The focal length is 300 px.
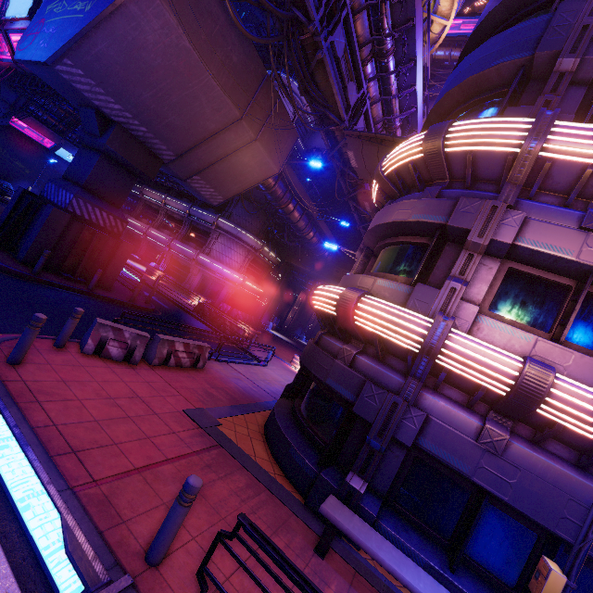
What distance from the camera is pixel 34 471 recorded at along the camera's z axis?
13.1 ft

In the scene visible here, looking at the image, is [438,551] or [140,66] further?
[140,66]

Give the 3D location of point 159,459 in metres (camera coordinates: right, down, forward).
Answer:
(-2.51, 2.99, 5.45)

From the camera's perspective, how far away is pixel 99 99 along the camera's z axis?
12562 millimetres

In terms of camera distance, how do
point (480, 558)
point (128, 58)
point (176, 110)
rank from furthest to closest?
point (176, 110) → point (128, 58) → point (480, 558)

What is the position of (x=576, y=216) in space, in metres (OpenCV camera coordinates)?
(5.68, -1.62, 6.01)

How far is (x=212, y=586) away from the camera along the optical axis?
12.3ft

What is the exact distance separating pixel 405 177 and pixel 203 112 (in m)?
10.7

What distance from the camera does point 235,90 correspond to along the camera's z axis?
45.6 ft

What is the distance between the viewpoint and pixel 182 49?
1164 centimetres

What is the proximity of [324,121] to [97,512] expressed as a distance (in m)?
19.1

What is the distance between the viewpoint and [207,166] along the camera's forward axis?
16891 mm

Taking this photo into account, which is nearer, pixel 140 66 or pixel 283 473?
pixel 283 473

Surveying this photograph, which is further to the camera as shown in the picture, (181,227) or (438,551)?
(181,227)

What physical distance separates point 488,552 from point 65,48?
1914 cm

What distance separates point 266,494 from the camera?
6.06 m

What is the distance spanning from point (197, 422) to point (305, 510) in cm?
318

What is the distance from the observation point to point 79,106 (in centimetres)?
1416

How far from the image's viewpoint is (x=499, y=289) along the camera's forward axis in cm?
682

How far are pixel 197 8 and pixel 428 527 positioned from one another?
699 inches

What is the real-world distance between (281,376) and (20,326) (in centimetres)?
1187

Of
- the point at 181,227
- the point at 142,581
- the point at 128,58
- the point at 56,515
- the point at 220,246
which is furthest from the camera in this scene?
the point at 181,227

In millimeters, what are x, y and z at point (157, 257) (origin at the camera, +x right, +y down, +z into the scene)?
(-16337, -4644, 34969)
